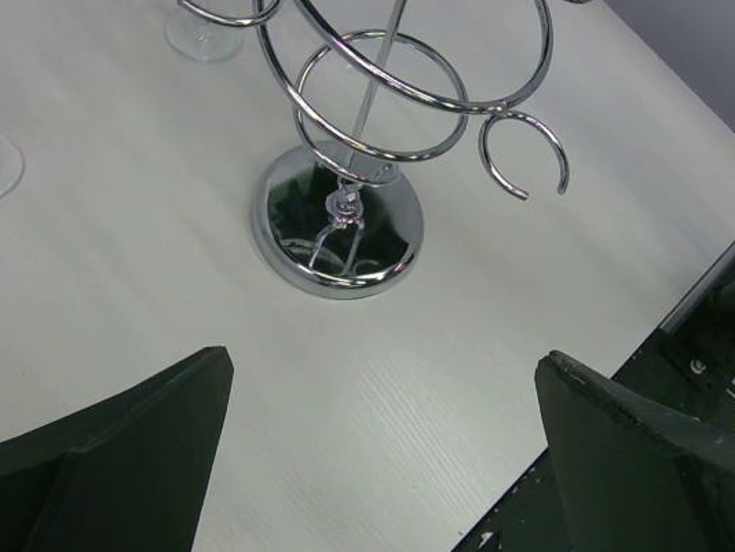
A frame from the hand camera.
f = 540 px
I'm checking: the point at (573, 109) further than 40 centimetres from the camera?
yes
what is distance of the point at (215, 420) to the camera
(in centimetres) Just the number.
13.8
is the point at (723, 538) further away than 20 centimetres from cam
no
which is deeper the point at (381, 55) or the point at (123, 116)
point at (123, 116)
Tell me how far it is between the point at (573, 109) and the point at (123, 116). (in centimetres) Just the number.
46.5
